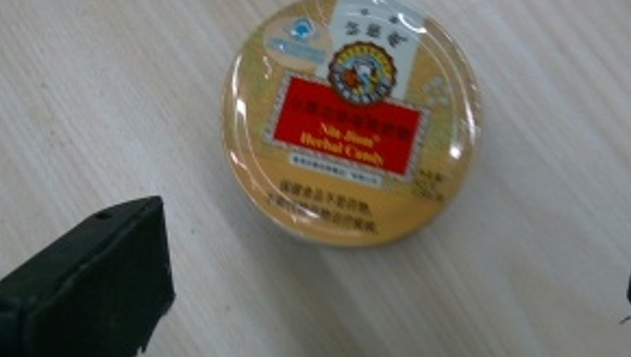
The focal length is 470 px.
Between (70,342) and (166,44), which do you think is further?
(166,44)

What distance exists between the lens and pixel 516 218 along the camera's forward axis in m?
0.144

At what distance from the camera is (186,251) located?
0.147 metres

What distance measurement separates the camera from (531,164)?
0.146 meters

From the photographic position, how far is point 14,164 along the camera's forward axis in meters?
0.153

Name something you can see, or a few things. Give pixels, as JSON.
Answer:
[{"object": "small round tin", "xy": [353, 118]}]

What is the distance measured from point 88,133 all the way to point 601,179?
16.3 centimetres

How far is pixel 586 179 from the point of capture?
145 millimetres

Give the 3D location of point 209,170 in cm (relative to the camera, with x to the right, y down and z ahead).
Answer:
(-3.2, -0.2, 15.0)

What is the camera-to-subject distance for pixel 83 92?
0.506 ft

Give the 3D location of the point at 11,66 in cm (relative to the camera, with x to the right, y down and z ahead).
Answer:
(-9.4, -3.5, 15.6)

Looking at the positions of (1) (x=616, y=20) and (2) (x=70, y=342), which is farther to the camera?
(1) (x=616, y=20)

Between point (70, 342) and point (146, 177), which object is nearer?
point (70, 342)

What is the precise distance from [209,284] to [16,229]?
6.1 cm

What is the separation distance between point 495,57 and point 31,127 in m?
0.148

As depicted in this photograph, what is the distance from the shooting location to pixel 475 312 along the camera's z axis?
0.141 meters

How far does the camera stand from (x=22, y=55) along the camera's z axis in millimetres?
157
